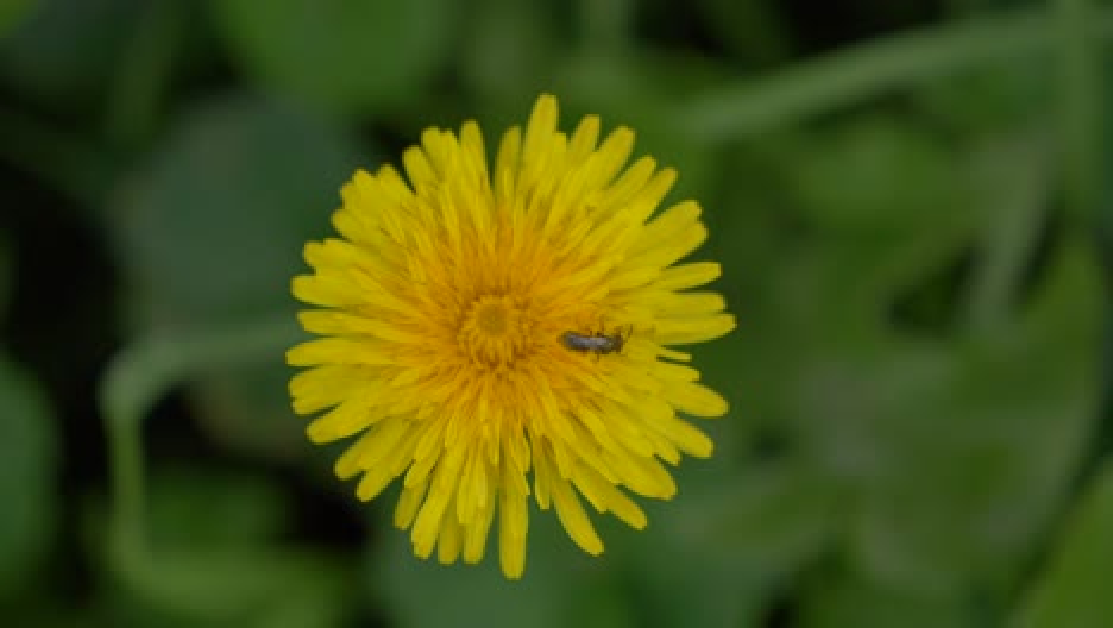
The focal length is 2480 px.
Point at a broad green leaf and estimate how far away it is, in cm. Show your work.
Location: (229, 243)
Endpoints: (219, 434), (239, 96)
Size in pixels = √((239 − 219)² + (434 − 96)²) = 339 px
Actual size ≈ 3.9 cm
Distance = focal length × actual size ÷ size in pixels = 2480 × 3.9 ÷ 339 = 28.5 cm
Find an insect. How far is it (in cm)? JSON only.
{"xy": [595, 341], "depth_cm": 19.6}
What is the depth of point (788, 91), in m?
0.279
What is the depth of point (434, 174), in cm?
20.3
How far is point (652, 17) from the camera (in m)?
0.319
